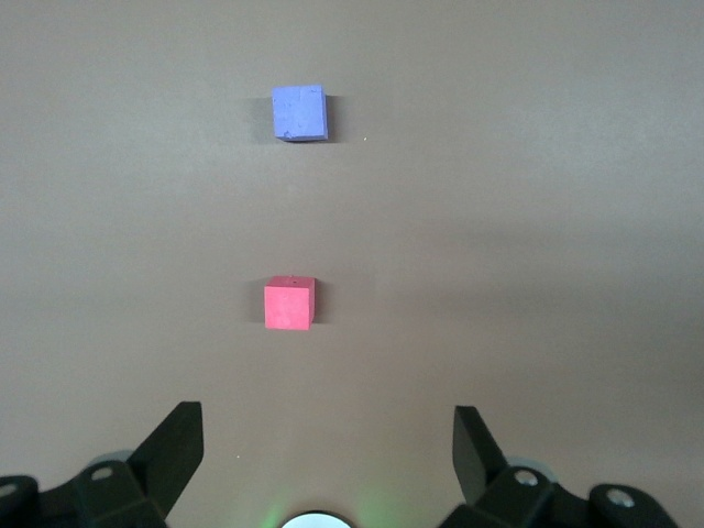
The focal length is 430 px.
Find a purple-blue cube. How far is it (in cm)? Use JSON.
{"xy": [298, 113], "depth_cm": 51.6}
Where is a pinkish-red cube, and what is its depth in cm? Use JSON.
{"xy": [289, 304], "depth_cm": 56.7}
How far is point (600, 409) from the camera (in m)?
0.656
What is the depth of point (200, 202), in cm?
60.1
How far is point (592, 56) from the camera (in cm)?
55.1
